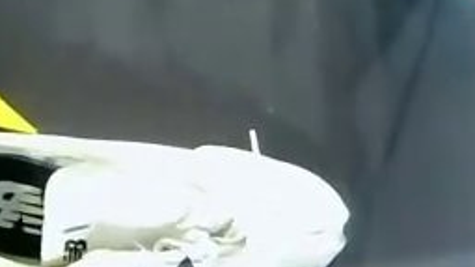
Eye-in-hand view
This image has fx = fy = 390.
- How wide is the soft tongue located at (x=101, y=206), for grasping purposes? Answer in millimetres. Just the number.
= 42
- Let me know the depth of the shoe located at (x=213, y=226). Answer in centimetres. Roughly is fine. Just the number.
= 21
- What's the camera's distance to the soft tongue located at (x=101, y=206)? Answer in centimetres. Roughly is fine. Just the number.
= 18
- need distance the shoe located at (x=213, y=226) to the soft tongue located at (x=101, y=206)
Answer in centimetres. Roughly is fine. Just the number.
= 6
